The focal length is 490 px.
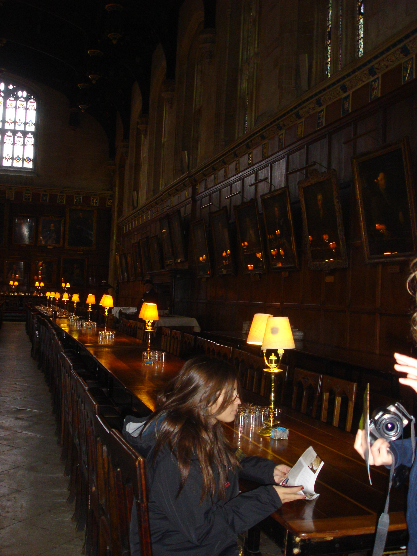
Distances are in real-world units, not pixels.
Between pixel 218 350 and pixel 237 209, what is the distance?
12.2 feet

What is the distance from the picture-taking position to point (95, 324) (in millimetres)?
9234

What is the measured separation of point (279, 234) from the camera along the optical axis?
731 cm

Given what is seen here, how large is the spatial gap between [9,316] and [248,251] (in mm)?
16188

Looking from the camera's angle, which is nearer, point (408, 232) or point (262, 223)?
point (408, 232)

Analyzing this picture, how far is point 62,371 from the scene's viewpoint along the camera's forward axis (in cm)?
379

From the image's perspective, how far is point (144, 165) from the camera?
17.0 metres

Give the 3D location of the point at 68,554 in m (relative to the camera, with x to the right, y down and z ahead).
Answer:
(-0.76, 1.51, 2.68)

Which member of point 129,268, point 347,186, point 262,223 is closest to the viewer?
point 347,186

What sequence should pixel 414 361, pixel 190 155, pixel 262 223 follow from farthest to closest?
pixel 190 155
pixel 262 223
pixel 414 361

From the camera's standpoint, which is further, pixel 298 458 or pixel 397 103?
pixel 397 103

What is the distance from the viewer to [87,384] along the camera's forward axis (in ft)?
16.6

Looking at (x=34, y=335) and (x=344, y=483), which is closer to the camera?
(x=344, y=483)

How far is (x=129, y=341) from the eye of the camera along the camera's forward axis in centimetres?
701

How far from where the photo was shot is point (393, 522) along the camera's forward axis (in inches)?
62.3

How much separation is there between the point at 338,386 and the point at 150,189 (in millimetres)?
13272

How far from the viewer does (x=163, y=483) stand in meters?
1.51

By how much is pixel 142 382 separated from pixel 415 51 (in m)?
4.22

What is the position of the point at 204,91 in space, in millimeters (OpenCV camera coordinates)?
(-84, -4255, 11242)

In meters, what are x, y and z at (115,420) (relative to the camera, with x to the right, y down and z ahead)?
(-0.70, 1.07, 3.72)

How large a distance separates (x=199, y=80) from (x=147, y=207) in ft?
14.8

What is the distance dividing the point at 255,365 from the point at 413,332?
2978 millimetres

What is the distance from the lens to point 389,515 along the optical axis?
5.31 ft
